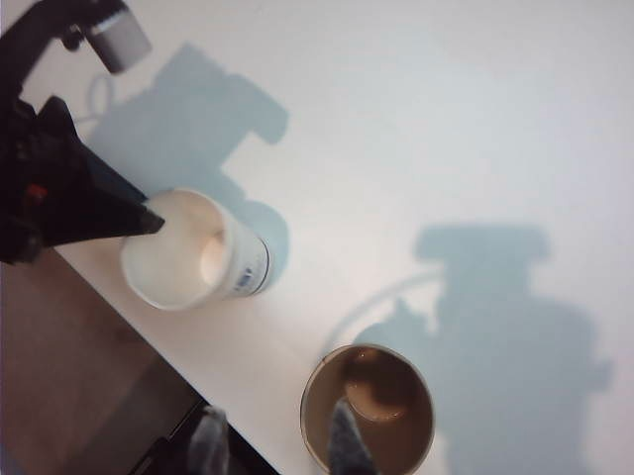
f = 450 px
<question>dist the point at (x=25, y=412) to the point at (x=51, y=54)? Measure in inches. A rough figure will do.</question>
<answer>46in</answer>
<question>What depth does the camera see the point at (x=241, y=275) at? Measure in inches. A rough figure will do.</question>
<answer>12in</answer>
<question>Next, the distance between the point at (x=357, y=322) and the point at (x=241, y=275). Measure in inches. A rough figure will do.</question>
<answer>4in</answer>
